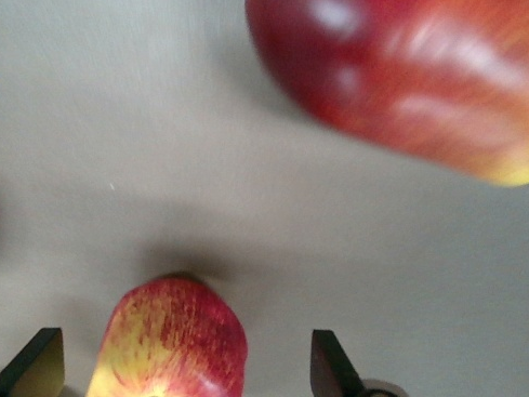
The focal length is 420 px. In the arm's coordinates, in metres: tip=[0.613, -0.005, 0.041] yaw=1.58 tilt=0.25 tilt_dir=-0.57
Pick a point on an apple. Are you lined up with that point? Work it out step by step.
Apple: pixel (172, 369)
Going straight down, the gripper lands at: (187, 352)
Offset right in the picture ≈ -0.004 m
Offset up in the picture ≈ -0.001 m
Picture right, in the arm's axes = (cos(yaw), sin(yaw)) = (cos(1.58), sin(1.58)) = (-0.009, 1.000)
Picture up, in the arm's axes = (-sin(yaw), cos(yaw)) = (-1.000, -0.009)
Move = offset right · picture right + offset up · picture up = -0.004 · (-0.009, 1.000) + (-0.001) · (-1.000, -0.009) = (0.001, -0.004) m
New position = tip + move = (0.613, -0.005) + (0.001, -0.004) = (0.614, -0.009) m
Distance to move = √(0.001² + (-0.004)²) = 0.004 m
Lined up (within 0.02 m)? 0.004 < 0.02, so yes
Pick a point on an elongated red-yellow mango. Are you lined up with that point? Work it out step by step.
Elongated red-yellow mango: pixel (406, 48)
Going straight down, the gripper lands at: (187, 352)
Offset right in the picture ≈ 0.068 m
Offset up in the picture ≈ 0.111 m
Picture right, in the arm's axes = (cos(yaw), sin(yaw)) = (cos(1.58), sin(1.58)) = (-0.009, 1.000)
Picture up, in the arm's axes = (-sin(yaw), cos(yaw)) = (-1.000, -0.009)
Move = offset right · picture right + offset up · picture up = 0.068 · (-0.009, 1.000) + 0.111 · (-1.000, -0.009) = (-0.112, 0.067) m
New position = tip + move = (0.613, -0.005) + (-0.112, 0.067) = (0.501, 0.062) m
Distance to move = √((-0.112)² + 0.067²) = 0.131 m
Lined up (within 0.02 m)? 0.131 ≥ 0.02, so no
